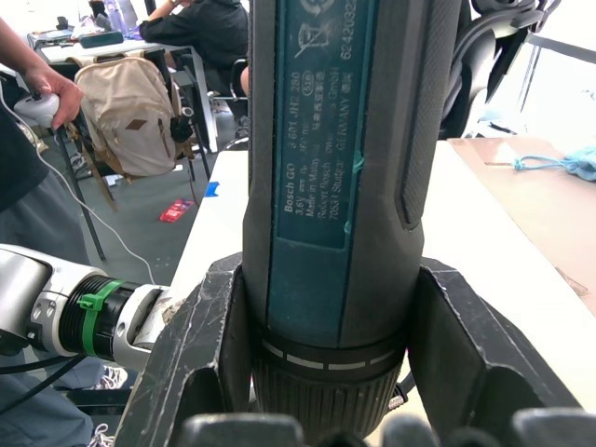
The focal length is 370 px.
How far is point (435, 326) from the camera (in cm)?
7.0
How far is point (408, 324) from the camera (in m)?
0.08
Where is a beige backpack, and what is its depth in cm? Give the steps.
Pixel: (128, 111)
Opposite edges: (123, 57), (136, 176)
Size in the image = √((136 - 123)² + (176 - 57)²) = 120 px
True size ≈ 39.5 cm
Distance = focal length · true size / size in the image = 370 · 39.5 / 120 = 121.8 cm
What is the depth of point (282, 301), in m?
0.07
